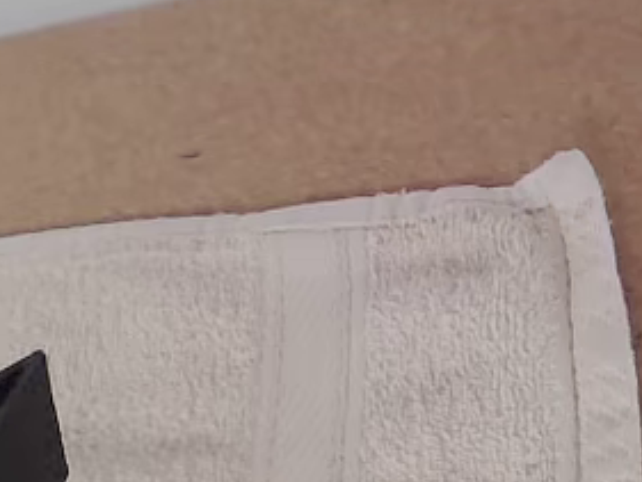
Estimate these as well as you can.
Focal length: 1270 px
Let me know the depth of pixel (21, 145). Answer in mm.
387
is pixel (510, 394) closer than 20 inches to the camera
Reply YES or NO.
YES
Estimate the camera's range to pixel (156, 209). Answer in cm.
35.4
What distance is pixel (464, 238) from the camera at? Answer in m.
0.315
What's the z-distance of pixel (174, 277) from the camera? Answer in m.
0.339
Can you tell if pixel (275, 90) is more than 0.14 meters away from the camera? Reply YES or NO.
YES
